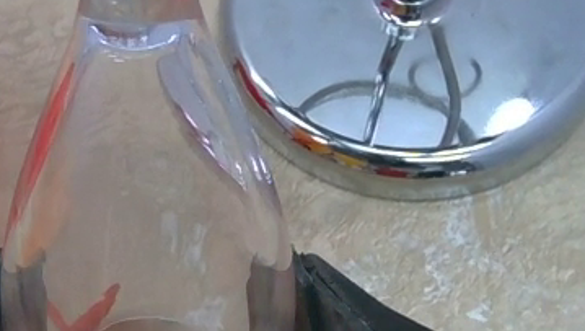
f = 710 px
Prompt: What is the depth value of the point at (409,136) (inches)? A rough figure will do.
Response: roughly 10 in

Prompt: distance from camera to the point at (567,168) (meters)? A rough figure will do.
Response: roughly 0.27 m

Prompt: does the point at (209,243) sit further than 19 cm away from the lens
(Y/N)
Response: N

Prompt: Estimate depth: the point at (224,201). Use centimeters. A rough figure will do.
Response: roughly 11 cm

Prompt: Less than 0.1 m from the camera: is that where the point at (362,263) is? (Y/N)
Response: N

